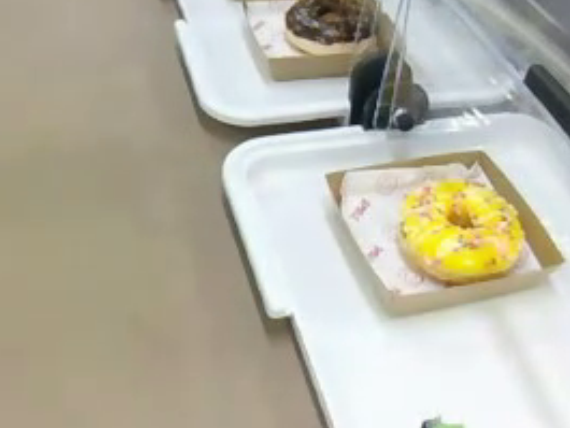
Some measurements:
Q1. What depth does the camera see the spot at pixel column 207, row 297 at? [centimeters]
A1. roughly 54.0 cm

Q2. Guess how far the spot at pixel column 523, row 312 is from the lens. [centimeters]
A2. roughly 54.4 cm

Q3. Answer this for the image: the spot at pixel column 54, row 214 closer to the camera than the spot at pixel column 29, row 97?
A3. yes

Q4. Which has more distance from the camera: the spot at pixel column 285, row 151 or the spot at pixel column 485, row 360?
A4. the spot at pixel column 285, row 151

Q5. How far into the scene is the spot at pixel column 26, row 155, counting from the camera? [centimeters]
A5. roughly 64.2 cm

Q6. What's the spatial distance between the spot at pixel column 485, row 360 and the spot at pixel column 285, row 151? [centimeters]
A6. roughly 23.1 cm

